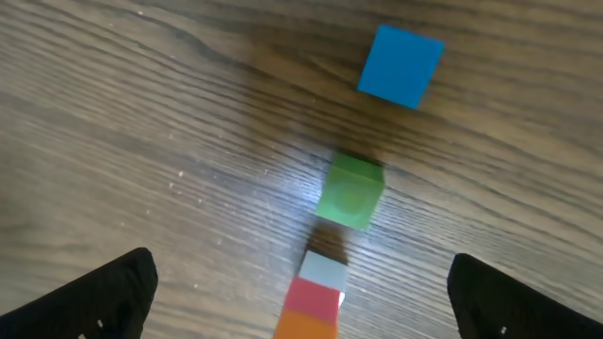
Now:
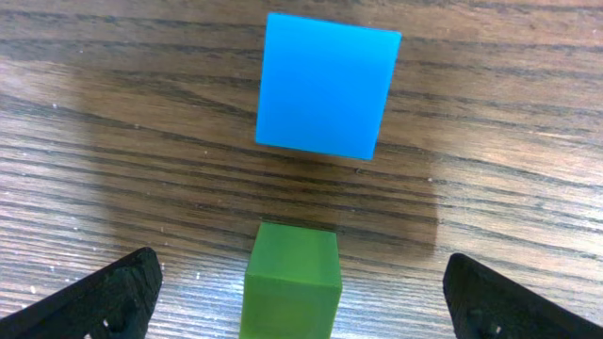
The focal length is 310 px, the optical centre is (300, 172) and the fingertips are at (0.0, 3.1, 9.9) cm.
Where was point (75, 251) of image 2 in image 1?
[214, 152]
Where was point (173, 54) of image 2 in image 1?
[312, 39]
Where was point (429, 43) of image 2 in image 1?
[462, 56]
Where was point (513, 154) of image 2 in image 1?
[508, 134]
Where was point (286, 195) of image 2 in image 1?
[357, 137]
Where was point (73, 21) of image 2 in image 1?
[261, 14]
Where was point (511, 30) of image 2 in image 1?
[515, 55]
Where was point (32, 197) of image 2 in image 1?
[201, 112]
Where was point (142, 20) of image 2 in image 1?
[300, 18]
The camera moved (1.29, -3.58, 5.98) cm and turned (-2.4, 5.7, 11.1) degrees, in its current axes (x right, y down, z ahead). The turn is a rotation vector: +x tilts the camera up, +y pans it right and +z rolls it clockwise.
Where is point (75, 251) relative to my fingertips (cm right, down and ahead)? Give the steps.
In image 1: (214, 152)
Lens distortion: small
Without the rotation = (214, 152) rotated by (2.4, -5.7, -11.1) degrees = (176, 159)
Disparity in x = 176 - 75 = 101 px
Pixels from centre = 176 - 300 = -124 px
Depth = (focal length * move right - pixels from centre * move ahead) / disparity = (310 * 1.29 - (-124) * 5.98) / 101 = (399.9 - (-741.52)) / 101 = 1141.42 / 101 = 11.3 cm
Right of the camera = (x - centre x) * depth / focal length = (75 - 300) * 11.3 / 310 = -8.2 cm
Down from the camera = (y - centre y) * depth / focal length = (251 - 172) * 11.3 / 310 = 2.9 cm
Offset = (right, down, depth) - fingertips = (-8.2, 2.9, 11.3) - (0.0, 3.1, 9.9) = (-8.2, -0.2, 1.4) cm
Between the fingers? no
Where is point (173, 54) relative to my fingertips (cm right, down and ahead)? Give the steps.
In image 1: (312, 39)
Lens distortion: small
Without the rotation = (312, 39) rotated by (2.4, -5.7, -11.1) degrees = (253, 26)
Disparity in x = 253 - 173 = 80 px
Pixels from centre = 253 - 300 = -47 px
Depth = (focal length * move right - pixels from centre * move ahead) / disparity = (310 * 1.29 - (-47) * 5.98) / 80 = (399.9 - (-281.06)) / 80 = 680.96 / 80 = 8.5 cm
Right of the camera = (x - centre x) * depth / focal length = (173 - 300) * 8.5 / 310 = -3.5 cm
Down from the camera = (y - centre y) * depth / focal length = (54 - 172) * 8.5 / 310 = -3.2 cm
Offset = (right, down, depth) - fingertips = (-3.5, -3.2, 8.5) - (0.0, 3.1, 9.9) = (-3.5, -6.3, -1.4) cm
Between the fingers? no
